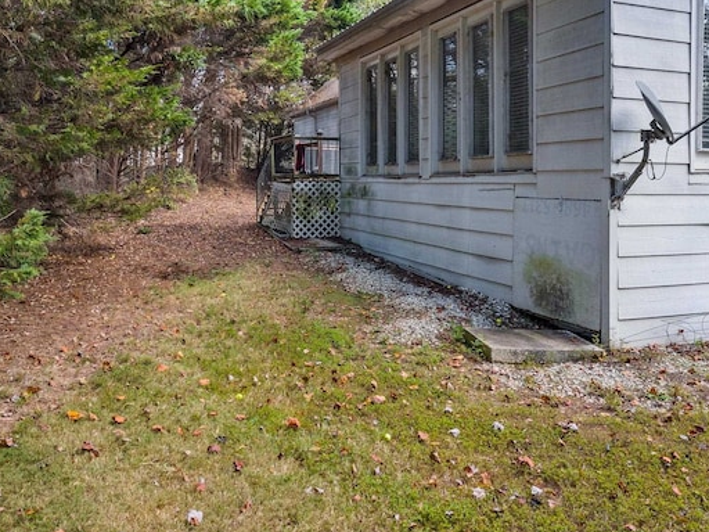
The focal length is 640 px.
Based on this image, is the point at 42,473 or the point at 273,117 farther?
the point at 273,117

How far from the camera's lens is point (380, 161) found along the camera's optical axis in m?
9.31

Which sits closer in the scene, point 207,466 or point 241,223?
point 207,466

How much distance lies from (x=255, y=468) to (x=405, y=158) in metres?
5.88

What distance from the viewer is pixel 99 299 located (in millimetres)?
6800

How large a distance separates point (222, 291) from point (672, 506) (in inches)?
203

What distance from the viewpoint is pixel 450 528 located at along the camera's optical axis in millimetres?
2807

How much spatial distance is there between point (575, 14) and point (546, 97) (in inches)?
28.8

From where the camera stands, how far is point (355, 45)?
948 centimetres

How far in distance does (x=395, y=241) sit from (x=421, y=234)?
82 cm

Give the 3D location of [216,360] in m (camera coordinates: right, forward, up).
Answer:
(-1.04, 4.98, -0.72)

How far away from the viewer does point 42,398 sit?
167 inches

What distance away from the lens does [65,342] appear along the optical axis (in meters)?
5.38

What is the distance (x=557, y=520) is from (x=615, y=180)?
2941 millimetres

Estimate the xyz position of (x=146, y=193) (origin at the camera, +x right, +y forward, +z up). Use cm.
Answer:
(-278, 873, 98)

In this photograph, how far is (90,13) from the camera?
639 cm

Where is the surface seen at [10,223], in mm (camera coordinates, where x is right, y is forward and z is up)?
(-3554, 6829, 442)

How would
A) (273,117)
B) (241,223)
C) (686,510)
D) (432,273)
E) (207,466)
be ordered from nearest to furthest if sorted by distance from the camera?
(686,510)
(207,466)
(432,273)
(241,223)
(273,117)

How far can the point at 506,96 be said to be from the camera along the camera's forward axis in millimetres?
6304

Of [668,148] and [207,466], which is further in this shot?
[668,148]

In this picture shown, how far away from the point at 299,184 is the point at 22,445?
7.55 meters

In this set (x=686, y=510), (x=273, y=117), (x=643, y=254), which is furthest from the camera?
(x=273, y=117)

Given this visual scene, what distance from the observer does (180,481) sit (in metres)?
3.24
